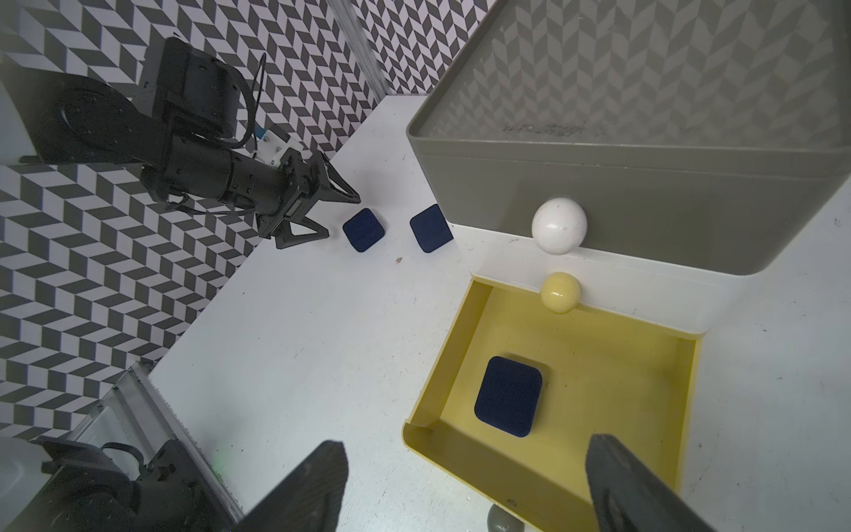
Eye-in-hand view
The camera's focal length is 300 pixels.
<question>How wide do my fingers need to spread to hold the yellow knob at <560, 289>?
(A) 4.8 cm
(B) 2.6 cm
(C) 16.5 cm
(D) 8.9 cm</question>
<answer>(B)</answer>
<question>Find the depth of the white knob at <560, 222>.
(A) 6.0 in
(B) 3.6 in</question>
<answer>(A)</answer>
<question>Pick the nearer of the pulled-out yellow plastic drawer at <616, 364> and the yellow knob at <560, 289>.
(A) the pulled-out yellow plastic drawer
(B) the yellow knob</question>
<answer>(B)</answer>
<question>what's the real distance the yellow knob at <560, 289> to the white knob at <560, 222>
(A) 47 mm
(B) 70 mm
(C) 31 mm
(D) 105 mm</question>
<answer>(B)</answer>
